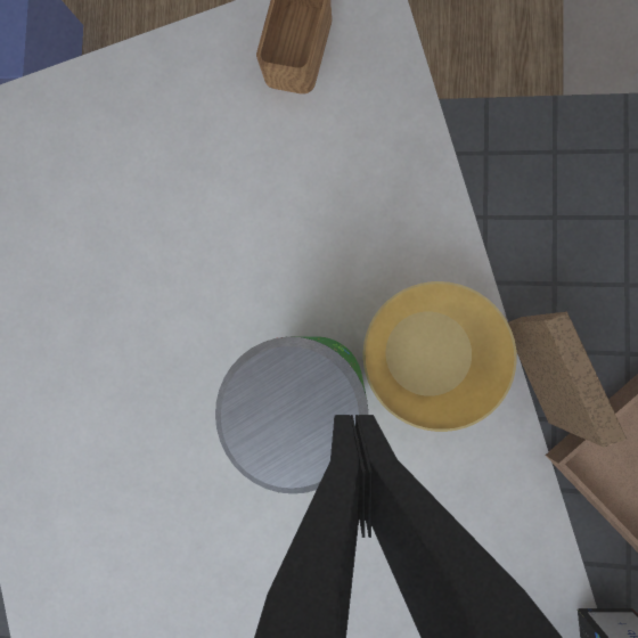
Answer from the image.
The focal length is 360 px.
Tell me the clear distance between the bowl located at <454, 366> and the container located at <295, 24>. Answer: approx. 0.173 metres
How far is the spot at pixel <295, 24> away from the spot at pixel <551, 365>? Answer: approx. 0.308 metres
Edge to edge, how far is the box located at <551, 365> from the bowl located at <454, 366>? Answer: approx. 0.011 metres
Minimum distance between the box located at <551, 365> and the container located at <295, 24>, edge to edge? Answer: approx. 0.229 metres
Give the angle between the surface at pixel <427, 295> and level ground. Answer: approx. 63 deg
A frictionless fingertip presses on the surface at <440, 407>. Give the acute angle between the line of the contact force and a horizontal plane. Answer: approx. 32 deg
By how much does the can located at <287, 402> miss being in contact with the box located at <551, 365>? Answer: approx. 0.107 metres
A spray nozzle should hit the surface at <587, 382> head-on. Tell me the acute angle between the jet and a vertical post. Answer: approx. 0 deg
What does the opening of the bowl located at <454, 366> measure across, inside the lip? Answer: approx. 0.091 metres
